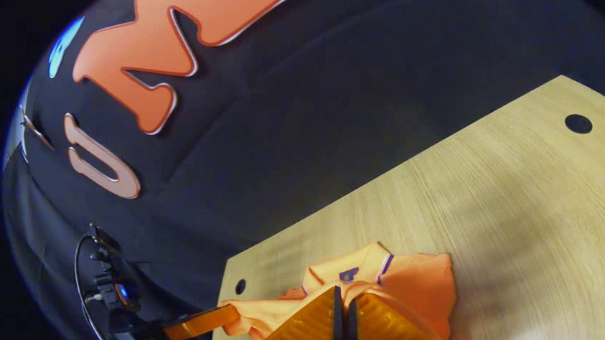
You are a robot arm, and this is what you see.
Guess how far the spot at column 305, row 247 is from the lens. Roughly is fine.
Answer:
457 mm
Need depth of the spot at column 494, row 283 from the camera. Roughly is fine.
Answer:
153 mm
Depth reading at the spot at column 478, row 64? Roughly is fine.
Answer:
229 mm
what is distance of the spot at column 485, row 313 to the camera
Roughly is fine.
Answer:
136 mm
